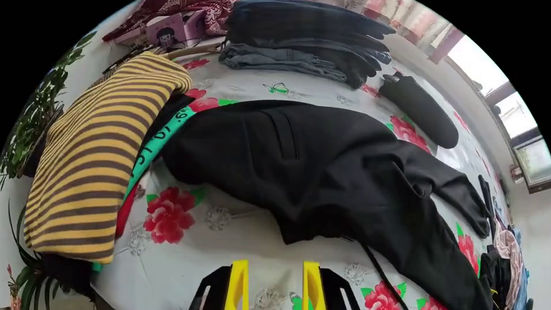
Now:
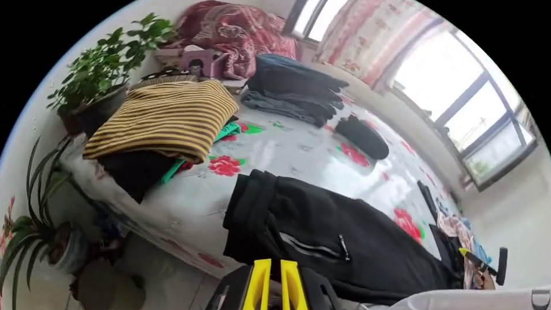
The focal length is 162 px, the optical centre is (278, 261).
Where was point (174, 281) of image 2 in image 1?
hidden
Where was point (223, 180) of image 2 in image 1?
[165, 254]
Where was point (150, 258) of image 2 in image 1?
hidden
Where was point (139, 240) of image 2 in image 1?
hidden
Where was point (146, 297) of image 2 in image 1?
hidden
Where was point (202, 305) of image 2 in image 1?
hidden
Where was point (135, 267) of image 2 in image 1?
hidden
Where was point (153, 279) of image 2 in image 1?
hidden
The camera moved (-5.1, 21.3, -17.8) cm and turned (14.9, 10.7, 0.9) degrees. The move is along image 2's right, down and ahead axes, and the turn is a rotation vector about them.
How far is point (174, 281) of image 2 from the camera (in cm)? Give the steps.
Match in image 1: hidden, so can't triangulate
Estimated depth: about 92.8 cm
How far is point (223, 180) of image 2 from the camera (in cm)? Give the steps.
Match in image 1: (165, 254)
Lens distortion: too large to triangulate
Estimated depth: about 32.1 cm
